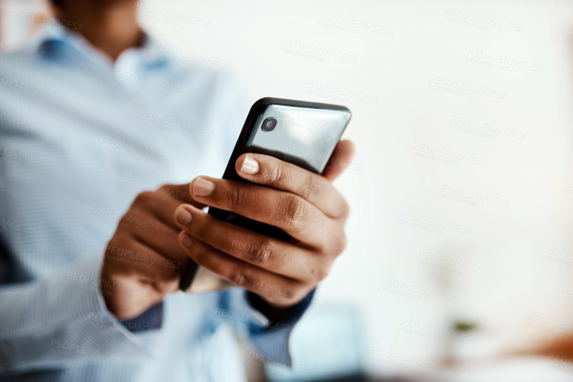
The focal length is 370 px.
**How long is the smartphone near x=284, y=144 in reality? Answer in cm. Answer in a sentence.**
In real life, the smartphone near x=284, y=144 is about 14.3 cm long.

